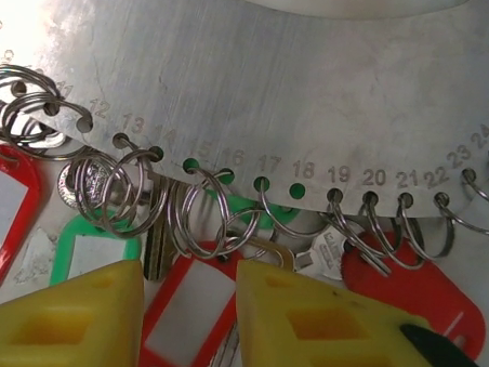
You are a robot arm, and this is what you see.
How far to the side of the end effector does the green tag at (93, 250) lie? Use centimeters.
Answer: That's 2.7 centimeters to the left.
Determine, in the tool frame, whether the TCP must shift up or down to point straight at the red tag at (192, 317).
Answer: Go down.
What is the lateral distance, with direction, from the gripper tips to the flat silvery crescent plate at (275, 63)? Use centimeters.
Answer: About 2.4 centimeters to the right, I think.
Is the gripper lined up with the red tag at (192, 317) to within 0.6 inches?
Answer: No.
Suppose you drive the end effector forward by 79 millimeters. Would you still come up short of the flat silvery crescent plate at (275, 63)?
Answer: No.
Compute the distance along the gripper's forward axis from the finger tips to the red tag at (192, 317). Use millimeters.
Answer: The red tag at (192, 317): 16 millimeters.
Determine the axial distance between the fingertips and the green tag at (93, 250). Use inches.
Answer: 0.9 inches ahead.
